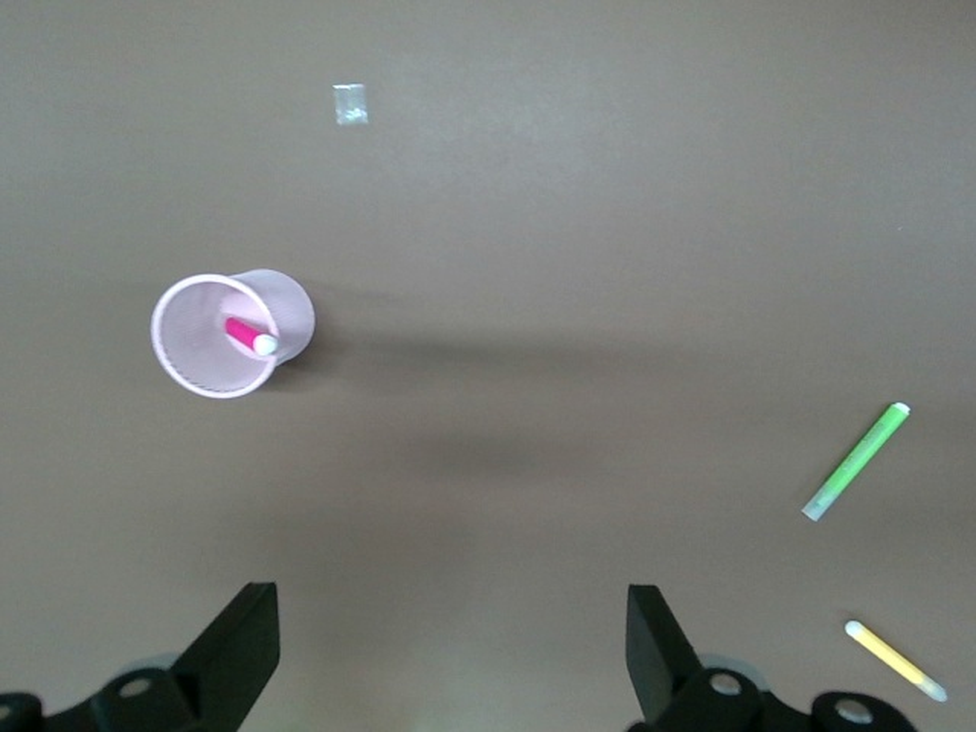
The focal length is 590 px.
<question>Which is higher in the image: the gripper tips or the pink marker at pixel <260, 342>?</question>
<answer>The pink marker at pixel <260, 342>.</answer>
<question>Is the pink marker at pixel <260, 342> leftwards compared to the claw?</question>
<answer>Yes.</answer>
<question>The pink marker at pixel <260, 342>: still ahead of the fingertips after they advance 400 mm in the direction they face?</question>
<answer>No.</answer>
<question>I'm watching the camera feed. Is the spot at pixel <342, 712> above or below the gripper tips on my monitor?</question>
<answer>Below.</answer>
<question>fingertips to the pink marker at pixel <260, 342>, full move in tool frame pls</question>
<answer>149 mm to the left; 62 mm up; 244 mm forward.</answer>
